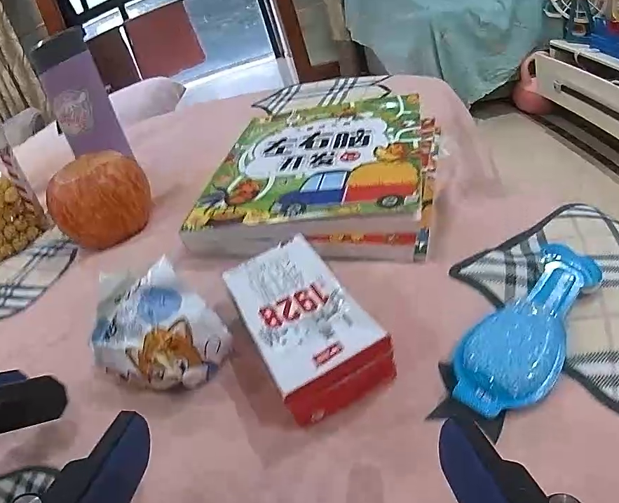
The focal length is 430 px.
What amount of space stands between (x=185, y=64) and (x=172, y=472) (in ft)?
12.86

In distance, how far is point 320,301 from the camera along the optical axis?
18.8 centimetres

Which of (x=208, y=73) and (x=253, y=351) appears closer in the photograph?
(x=253, y=351)

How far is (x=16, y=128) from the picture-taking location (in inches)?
76.39

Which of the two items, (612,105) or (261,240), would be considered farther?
(612,105)

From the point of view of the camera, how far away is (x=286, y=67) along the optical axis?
122.33 inches

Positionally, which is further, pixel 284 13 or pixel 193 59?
pixel 193 59

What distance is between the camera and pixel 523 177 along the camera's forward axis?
3.928 feet

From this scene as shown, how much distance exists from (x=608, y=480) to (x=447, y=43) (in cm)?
158.5

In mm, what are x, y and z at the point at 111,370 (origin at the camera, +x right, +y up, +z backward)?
(-104, -60, -203)

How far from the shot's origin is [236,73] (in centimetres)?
336.1

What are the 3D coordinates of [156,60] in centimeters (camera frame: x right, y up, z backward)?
(-132.5, 173.3, -341.8)

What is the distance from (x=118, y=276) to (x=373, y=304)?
5.31 inches

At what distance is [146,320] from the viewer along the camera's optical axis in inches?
7.76

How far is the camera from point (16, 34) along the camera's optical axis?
6.559 ft

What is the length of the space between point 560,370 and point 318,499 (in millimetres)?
111

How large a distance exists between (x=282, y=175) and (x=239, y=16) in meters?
3.71

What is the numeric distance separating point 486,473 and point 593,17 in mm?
1748

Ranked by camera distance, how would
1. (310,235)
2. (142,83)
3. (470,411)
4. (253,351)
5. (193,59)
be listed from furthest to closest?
(193,59) → (142,83) → (310,235) → (253,351) → (470,411)

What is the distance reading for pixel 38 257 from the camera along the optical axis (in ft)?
1.22

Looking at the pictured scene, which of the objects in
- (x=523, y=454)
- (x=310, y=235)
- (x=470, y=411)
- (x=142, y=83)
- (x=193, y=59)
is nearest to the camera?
(x=523, y=454)

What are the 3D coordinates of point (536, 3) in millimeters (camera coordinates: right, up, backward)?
(862, 970, -1282)

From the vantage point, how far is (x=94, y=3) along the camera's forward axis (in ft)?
10.06
